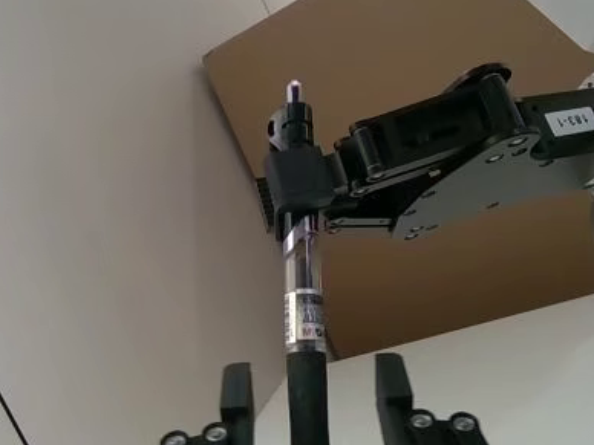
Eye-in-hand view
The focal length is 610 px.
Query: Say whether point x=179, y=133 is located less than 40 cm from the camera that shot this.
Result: nope
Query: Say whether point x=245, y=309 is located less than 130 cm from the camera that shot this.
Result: yep
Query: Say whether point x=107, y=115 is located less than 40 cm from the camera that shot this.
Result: nope
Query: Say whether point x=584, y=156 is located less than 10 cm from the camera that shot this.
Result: nope
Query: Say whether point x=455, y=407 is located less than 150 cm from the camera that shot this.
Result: yep
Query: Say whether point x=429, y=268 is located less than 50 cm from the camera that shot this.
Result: nope
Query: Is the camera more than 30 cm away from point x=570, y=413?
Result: yep
